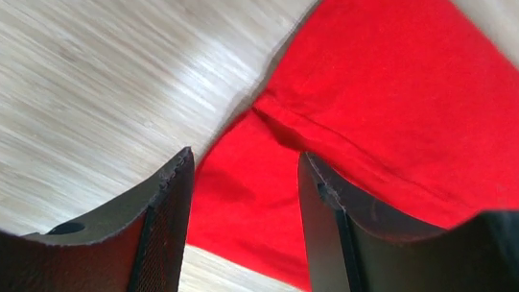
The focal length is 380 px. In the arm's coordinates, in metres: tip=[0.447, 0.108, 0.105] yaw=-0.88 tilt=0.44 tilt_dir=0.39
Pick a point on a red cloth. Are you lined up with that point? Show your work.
Red cloth: pixel (389, 87)
Going straight down, the gripper lands at: (229, 75)
Gap right in the picture: about 0.104 m
Gap up in the picture: about -0.014 m
Picture right, in the arm's axes = (cos(yaw), sin(yaw)) = (cos(-0.88), sin(-0.88)) = (0.637, -0.771)
Picture up, in the arm's axes = (-sin(yaw), cos(yaw)) = (0.771, 0.637)
Move = gap right * picture right + gap up * picture up = 0.104 * (0.637, -0.771) + (-0.014) * (0.771, 0.637) = (0.055, -0.089) m
Goal = tip + move = (0.447, 0.108) + (0.055, -0.089) = (0.502, 0.019) m
Distance to move = sqrt(0.055^2 + (-0.089)^2) = 0.105 m
Lined up (within 0.02 m)? 0.105 >= 0.02, so no
